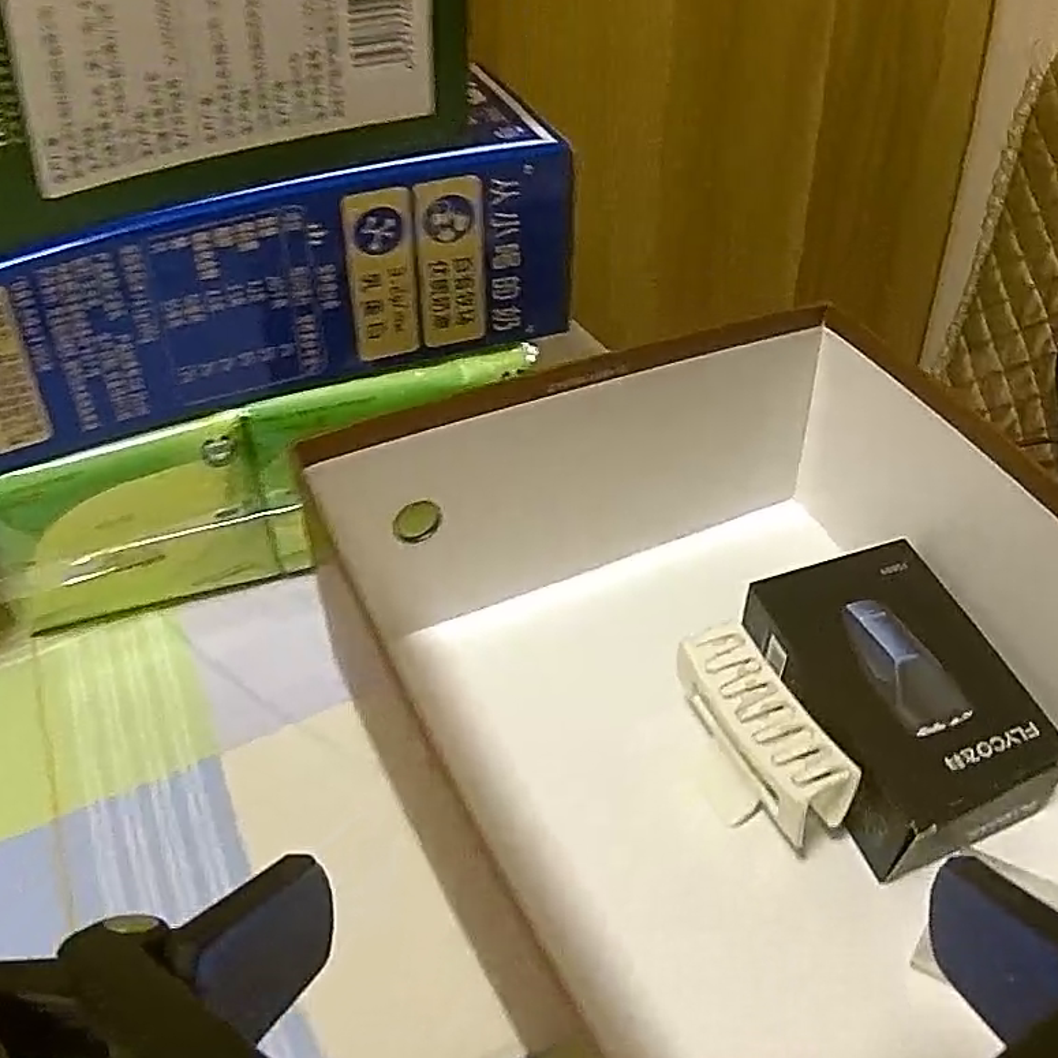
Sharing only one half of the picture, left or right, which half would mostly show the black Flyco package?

Right

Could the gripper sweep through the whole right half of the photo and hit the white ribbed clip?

Yes

